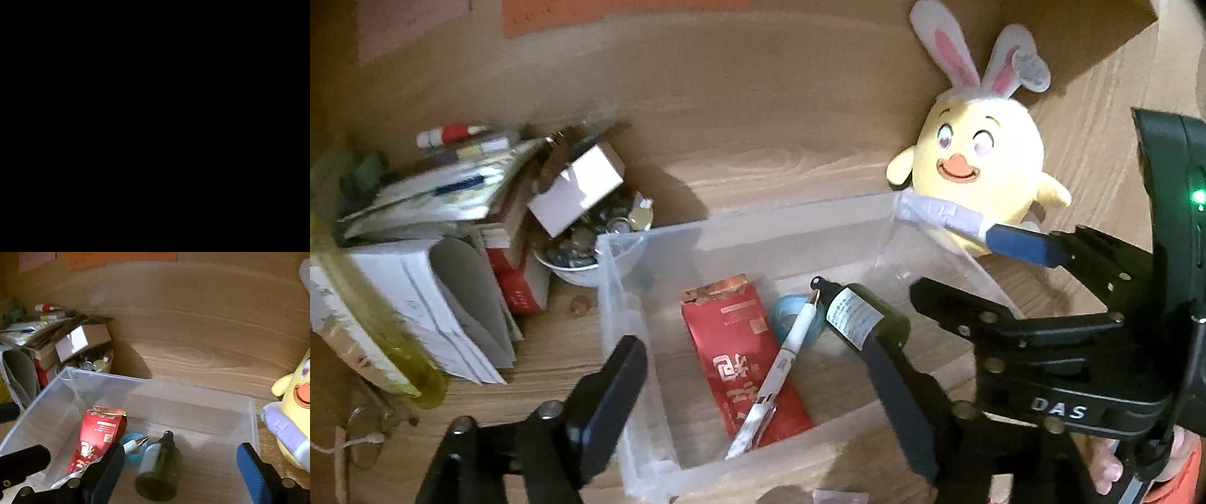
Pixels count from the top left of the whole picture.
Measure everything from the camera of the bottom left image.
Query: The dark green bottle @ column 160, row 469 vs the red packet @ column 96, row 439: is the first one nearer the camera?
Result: yep
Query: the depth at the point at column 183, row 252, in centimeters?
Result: 21.3cm
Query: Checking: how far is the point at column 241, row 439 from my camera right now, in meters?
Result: 0.189m
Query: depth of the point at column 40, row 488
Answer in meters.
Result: 0.175m
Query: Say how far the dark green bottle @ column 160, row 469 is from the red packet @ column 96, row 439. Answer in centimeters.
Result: 10.1cm
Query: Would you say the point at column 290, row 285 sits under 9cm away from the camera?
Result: nope
